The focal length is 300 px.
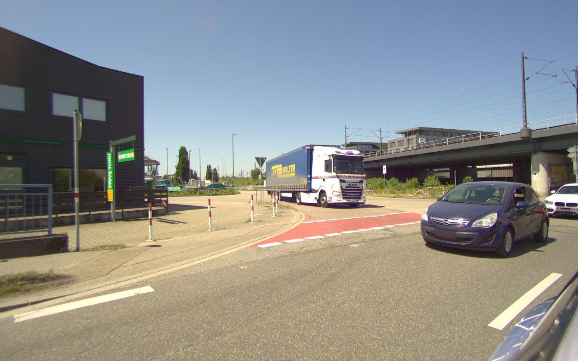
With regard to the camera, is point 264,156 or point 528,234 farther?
point 264,156

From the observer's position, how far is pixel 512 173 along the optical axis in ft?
216

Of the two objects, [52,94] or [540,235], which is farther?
[52,94]

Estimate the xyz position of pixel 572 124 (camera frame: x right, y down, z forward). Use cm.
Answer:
(2742, -484, 2855)

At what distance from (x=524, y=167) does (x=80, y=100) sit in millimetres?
65969

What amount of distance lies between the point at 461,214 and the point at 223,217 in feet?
30.8

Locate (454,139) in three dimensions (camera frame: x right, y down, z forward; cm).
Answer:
(2391, -505, 4210)

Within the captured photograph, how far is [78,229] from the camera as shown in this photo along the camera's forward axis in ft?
35.4

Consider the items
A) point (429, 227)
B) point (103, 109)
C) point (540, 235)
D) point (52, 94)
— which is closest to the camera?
point (429, 227)

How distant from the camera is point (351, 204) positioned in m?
19.8

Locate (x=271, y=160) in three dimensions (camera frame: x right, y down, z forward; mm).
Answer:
(-1407, -1628, 31236)

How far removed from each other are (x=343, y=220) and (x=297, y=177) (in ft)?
38.8

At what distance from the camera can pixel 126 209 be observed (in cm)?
1409

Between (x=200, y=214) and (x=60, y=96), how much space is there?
850cm

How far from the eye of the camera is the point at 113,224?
11714mm

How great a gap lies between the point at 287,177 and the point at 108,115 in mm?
14009

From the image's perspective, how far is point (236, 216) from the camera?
13.3 meters

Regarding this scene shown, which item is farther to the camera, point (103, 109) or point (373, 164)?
point (373, 164)

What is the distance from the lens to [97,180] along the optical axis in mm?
20710

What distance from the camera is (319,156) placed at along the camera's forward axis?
19648mm

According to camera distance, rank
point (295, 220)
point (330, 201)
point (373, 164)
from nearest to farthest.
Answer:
1. point (295, 220)
2. point (330, 201)
3. point (373, 164)

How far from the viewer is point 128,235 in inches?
373

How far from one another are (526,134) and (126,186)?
3793 cm
